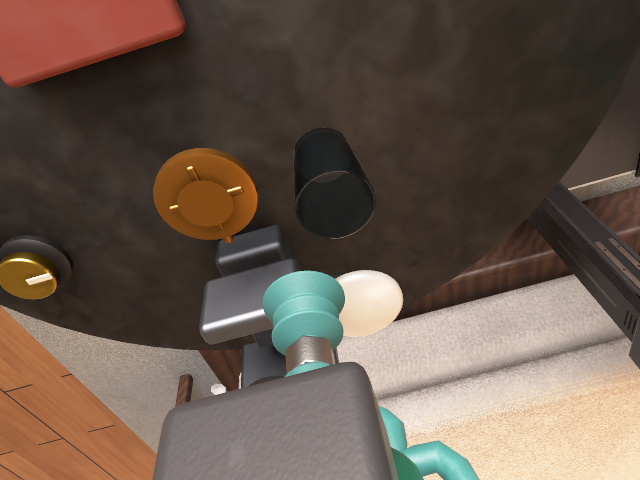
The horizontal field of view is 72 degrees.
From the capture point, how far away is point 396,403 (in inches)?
50.37

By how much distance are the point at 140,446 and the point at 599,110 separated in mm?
2429

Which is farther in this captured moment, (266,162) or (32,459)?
(32,459)

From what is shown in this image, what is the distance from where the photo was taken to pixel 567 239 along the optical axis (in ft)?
3.24

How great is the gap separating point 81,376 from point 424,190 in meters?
1.83

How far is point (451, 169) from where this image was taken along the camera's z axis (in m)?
0.50

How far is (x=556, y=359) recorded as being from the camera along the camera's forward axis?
126.0 cm

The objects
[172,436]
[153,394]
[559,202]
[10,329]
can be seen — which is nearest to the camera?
[172,436]

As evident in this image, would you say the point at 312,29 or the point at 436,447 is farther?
the point at 312,29

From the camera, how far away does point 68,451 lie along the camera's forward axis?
218.4 centimetres

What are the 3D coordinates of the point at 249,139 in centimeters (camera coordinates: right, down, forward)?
(-7.1, -10.2, 44.9)

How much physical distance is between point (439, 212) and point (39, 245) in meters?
0.46

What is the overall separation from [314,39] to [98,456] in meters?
2.50

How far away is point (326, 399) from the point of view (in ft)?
0.20

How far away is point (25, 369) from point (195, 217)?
6.059 feet

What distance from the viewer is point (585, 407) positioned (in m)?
1.26

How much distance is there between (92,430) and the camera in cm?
209.9

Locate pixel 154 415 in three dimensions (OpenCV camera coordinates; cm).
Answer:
(-76.4, 81.1, 205.0)

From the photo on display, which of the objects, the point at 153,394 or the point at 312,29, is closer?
the point at 312,29

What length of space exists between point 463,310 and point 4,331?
165.9 centimetres

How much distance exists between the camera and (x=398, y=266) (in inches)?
22.80

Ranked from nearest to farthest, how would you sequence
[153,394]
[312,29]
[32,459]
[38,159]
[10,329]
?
[312,29] < [38,159] < [10,329] < [153,394] < [32,459]

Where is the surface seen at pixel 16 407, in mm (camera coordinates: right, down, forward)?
(-1321, 729, 1932)
